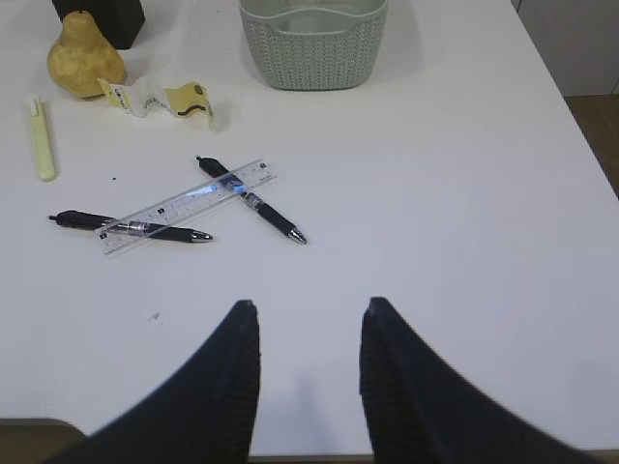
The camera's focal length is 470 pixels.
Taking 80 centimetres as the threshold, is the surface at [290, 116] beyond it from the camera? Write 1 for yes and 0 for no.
0
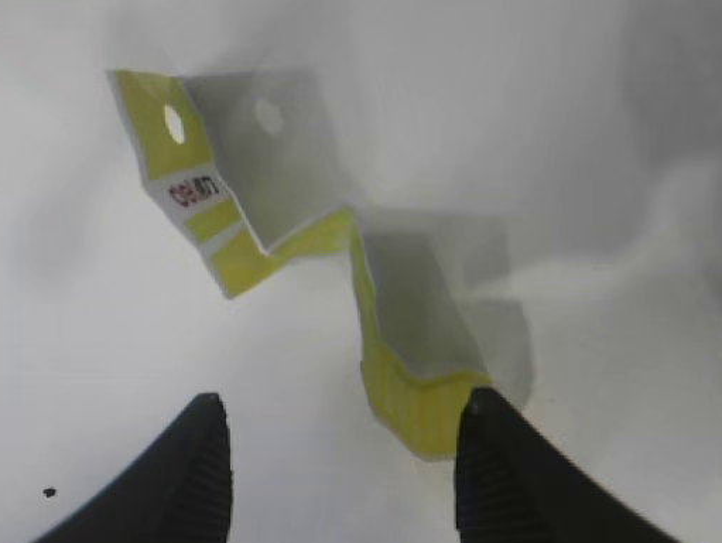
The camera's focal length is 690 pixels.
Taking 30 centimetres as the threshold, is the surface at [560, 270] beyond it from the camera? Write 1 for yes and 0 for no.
0
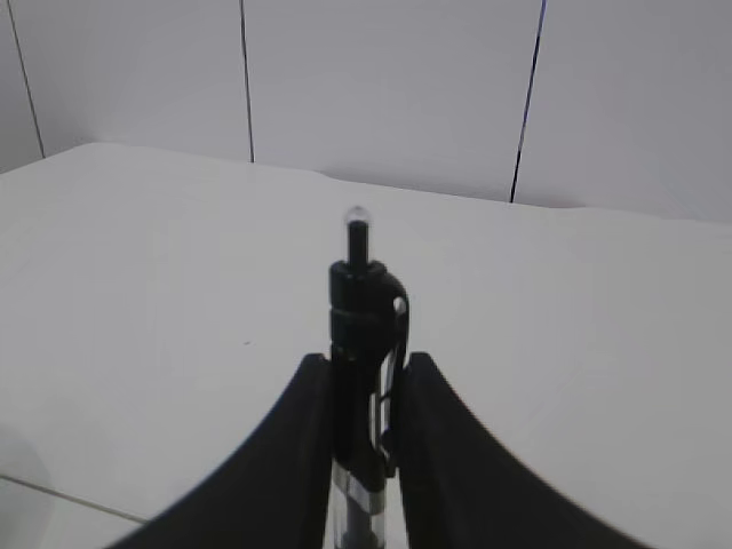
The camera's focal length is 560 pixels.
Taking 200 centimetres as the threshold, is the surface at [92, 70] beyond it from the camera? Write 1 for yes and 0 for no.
0
